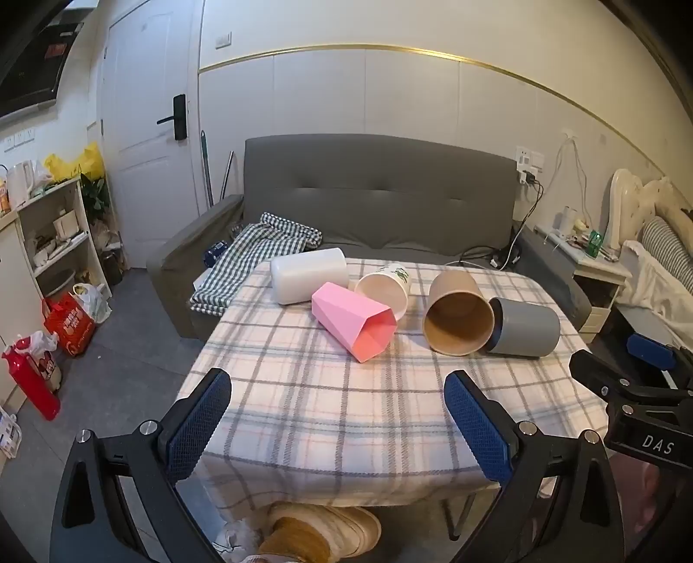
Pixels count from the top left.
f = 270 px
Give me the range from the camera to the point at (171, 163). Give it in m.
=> 1.080 m
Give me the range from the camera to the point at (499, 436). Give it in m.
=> 0.062 m
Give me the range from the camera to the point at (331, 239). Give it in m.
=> 1.047 m
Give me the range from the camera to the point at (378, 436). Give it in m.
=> 0.214 m
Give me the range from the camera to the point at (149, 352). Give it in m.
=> 0.928 m
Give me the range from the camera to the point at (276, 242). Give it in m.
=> 0.873 m
